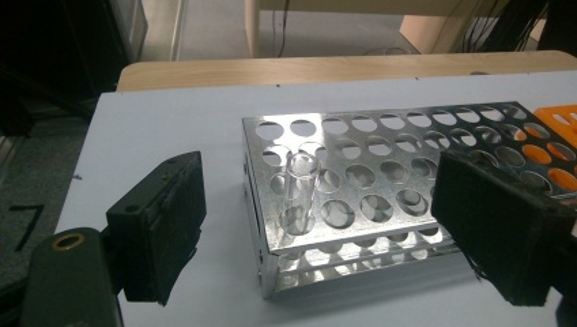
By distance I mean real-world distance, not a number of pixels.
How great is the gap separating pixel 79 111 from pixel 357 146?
1.391m

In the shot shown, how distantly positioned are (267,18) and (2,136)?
1310 millimetres

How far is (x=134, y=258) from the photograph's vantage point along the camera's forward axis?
6.6 cm

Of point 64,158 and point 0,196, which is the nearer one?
point 0,196

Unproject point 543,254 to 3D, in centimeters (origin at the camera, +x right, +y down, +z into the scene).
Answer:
(5.6, 2.0, 6.5)

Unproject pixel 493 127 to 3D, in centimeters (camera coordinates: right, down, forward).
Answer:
(16.0, -2.8, 22.9)

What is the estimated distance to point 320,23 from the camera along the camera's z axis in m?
2.166

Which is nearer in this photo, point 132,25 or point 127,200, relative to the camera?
point 127,200

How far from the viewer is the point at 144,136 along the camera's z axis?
0.953ft

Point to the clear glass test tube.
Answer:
(301, 195)

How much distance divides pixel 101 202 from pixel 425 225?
9.41 inches

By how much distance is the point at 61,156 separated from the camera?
3.774ft

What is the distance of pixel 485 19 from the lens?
1.627 metres

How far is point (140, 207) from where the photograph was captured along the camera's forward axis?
0.214 ft

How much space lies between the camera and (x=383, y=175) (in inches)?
7.22

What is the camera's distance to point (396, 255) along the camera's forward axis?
20.7 cm

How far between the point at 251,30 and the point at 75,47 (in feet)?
2.839

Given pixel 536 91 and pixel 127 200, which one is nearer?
pixel 127 200
